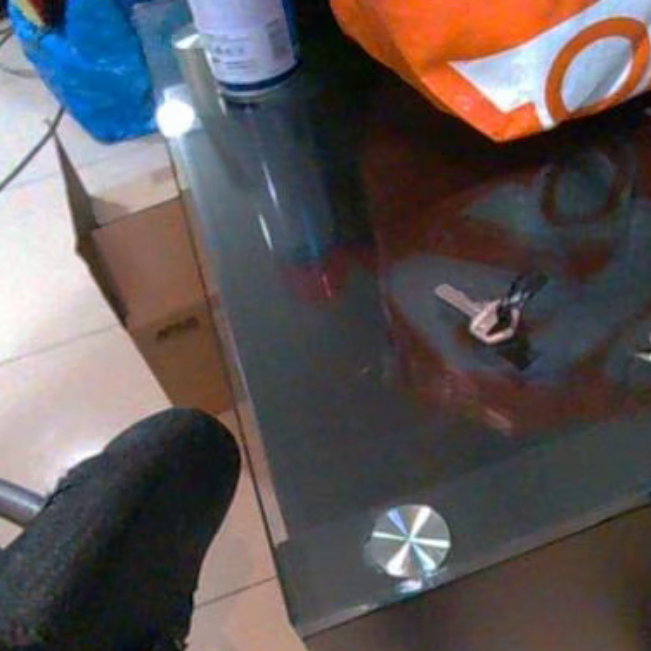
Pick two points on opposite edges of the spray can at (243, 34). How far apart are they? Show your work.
Physical size ≈ 5.7 cm
Endpoints: (203, 41), (293, 27)
Size in pixels = sqrt((293 - 203)^2 + (41 - 27)^2) = 91 px
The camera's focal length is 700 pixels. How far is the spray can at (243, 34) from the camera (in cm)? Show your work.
Distance from the camera = focal length * physical size / size in pixels = 700 * 5.7 / 91 = 43.8 cm
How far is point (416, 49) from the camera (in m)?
0.354
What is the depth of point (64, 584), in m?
0.063
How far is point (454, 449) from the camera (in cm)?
28.5
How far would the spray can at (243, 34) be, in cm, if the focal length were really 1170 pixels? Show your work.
Distance from the camera = focal length * physical size / size in pixels = 1170 * 5.7 / 91 = 73.3 cm
